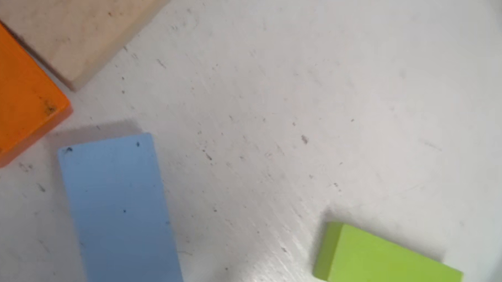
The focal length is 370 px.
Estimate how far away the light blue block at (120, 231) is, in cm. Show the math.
Real span ≈ 2.9 cm
Opposite edges: (77, 241), (169, 221)
Apparent span = √((169 − 77)² + (241 − 221)²) = 94 px
Depth = focal length × real span / apparent span = 370 × 2.9 / 94 = 11.4 cm
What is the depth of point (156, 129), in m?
0.134
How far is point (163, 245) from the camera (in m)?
0.126
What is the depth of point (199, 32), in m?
0.142
